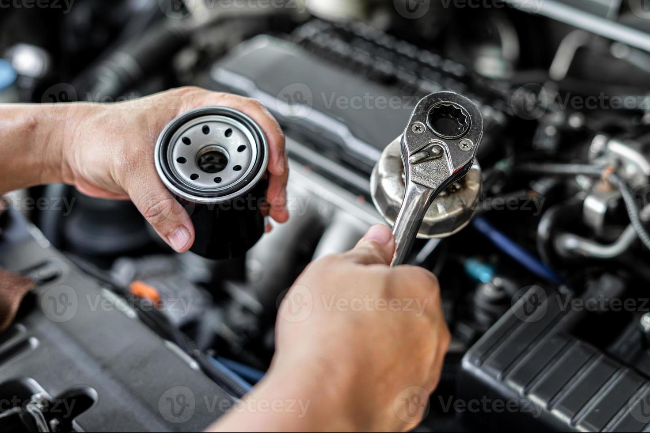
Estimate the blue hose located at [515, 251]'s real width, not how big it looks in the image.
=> It's about 0.011 m across.
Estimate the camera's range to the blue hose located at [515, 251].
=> About 0.682 m from the camera.
